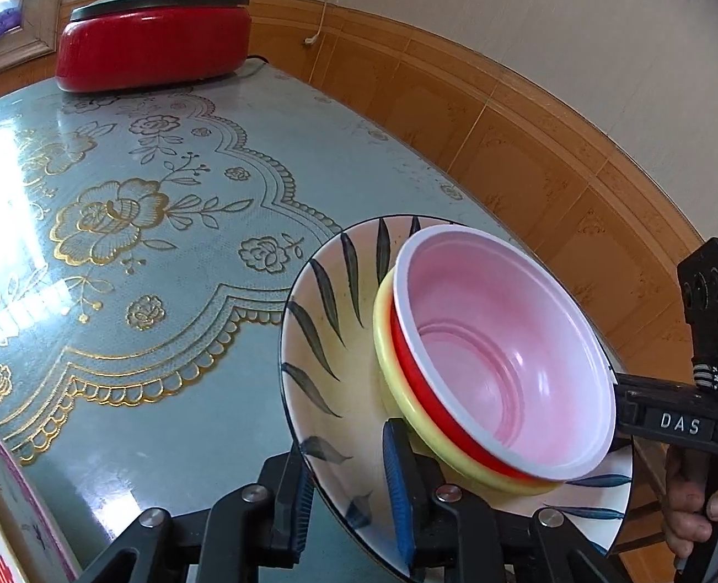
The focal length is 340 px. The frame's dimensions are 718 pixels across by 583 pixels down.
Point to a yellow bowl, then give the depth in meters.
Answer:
(391, 352), 0.109 meters

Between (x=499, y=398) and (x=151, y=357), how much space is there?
6.64 inches

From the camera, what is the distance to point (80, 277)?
0.472 ft

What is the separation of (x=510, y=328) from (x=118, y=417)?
192 millimetres

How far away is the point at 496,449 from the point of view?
0.084 meters

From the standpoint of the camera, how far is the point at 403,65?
106.7 cm

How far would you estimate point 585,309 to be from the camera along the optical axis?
0.874m

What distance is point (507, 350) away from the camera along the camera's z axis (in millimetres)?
164

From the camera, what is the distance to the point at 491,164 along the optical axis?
983 millimetres

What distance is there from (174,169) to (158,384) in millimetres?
184

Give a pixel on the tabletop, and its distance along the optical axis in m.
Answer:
(143, 264), 0.165 m

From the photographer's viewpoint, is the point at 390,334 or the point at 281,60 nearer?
the point at 390,334

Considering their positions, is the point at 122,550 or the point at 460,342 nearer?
the point at 122,550

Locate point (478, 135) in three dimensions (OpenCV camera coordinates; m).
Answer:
(0.385, -0.518, 0.981)

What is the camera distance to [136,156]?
23.2 centimetres

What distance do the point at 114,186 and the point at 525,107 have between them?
3.417 feet

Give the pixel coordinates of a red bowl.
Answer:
(429, 397)

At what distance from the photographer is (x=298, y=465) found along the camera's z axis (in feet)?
0.277

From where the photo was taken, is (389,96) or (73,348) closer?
(73,348)

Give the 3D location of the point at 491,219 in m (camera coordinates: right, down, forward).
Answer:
(0.147, -0.084, 0.354)

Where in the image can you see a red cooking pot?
(154, 49)
